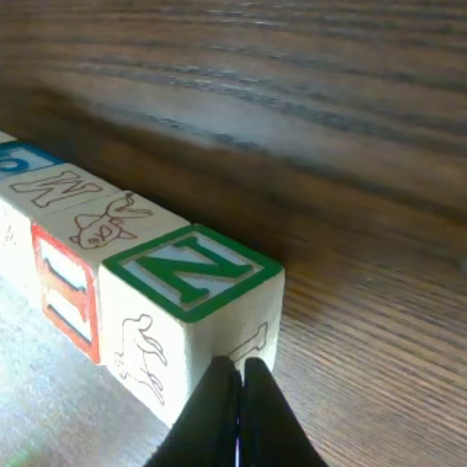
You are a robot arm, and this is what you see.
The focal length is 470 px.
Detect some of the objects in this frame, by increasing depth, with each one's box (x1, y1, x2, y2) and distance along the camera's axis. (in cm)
- wooden alphabet block: [99, 225, 284, 425], 9.3 cm
- wooden alphabet block: [32, 192, 188, 364], 11.1 cm

